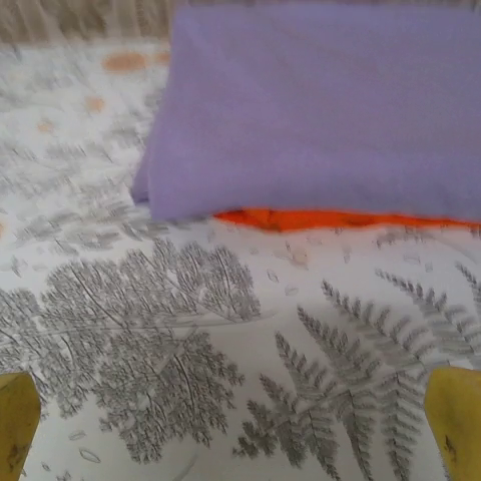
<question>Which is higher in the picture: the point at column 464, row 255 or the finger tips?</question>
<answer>In the picture, the point at column 464, row 255 appears higher than the finger tips.</answer>
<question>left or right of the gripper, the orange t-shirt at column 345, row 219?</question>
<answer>I'd say right.</answer>
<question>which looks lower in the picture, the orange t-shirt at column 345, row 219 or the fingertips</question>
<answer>In the picture, the fingertips appear lower than the orange t-shirt at column 345, row 219.</answer>
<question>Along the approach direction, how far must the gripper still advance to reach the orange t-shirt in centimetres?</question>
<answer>12.7 cm along the approach axis.</answer>
